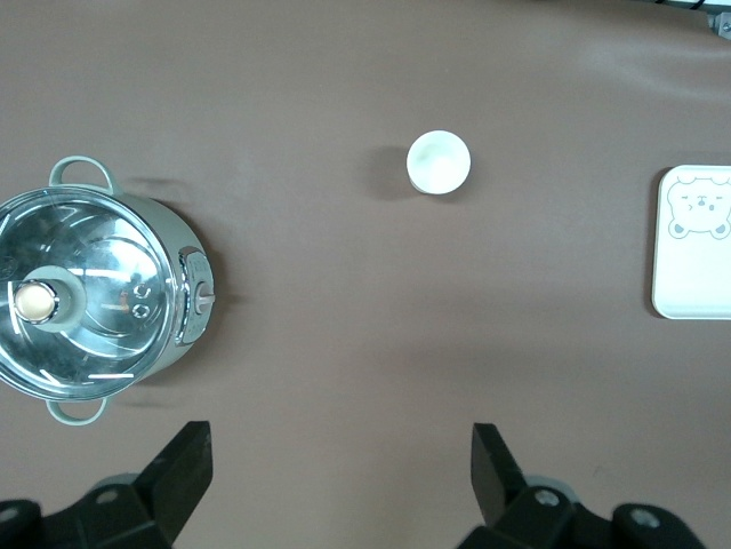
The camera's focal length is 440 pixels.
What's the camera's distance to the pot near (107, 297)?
56.0 centimetres
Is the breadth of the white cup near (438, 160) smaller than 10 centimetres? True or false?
true
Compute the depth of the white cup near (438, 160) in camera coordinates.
56.0 centimetres
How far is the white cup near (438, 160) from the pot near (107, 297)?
45.4 centimetres
